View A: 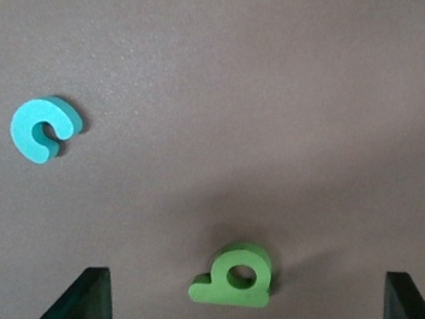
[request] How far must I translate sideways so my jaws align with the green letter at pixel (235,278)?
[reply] Just about 0.7 cm to the left.
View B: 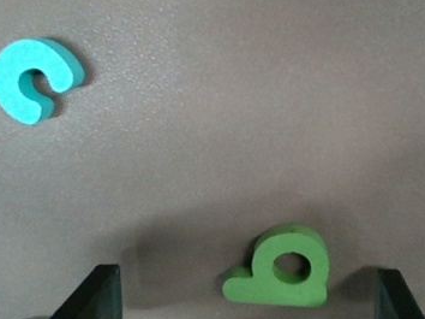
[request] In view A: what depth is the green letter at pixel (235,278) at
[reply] The green letter at pixel (235,278) sits about 18.9 cm away.
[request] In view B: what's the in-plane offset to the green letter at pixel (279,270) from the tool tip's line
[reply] Slide 1.1 cm to the right and 1.4 cm up.
